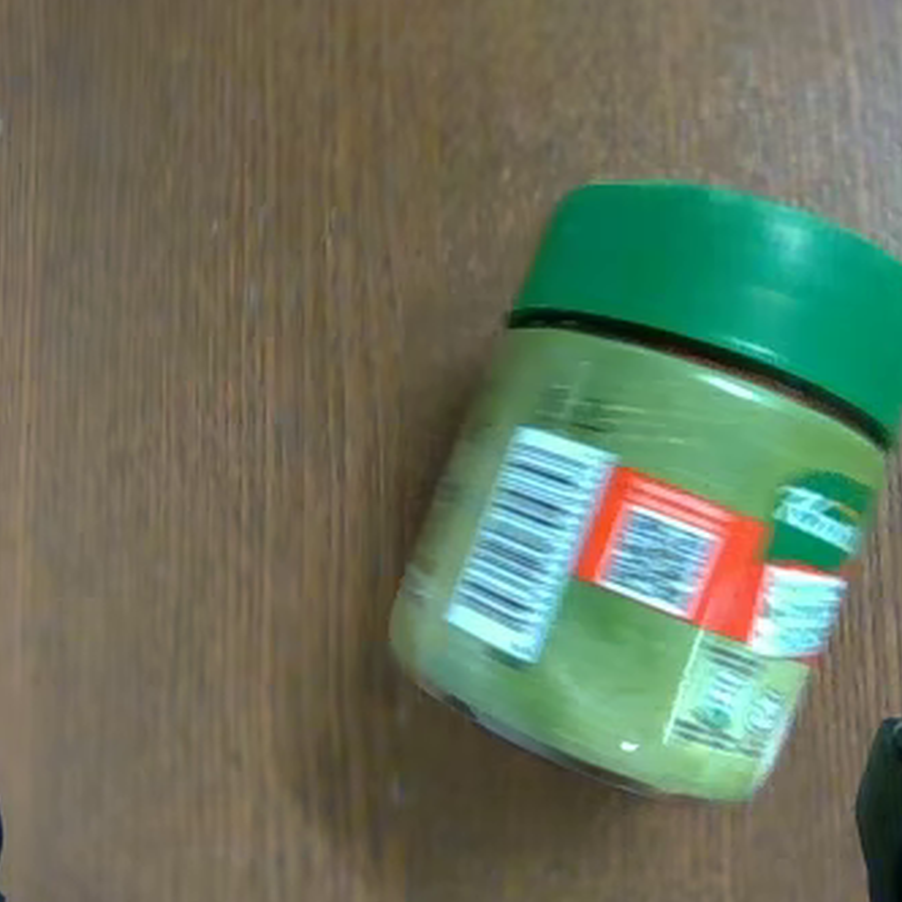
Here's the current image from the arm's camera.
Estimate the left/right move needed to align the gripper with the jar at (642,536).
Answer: It comes to 1.3 in right.
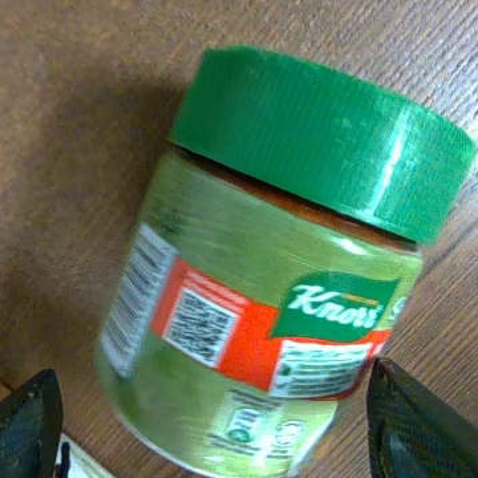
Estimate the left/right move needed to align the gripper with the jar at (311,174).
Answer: It comes to 0.8 in right.
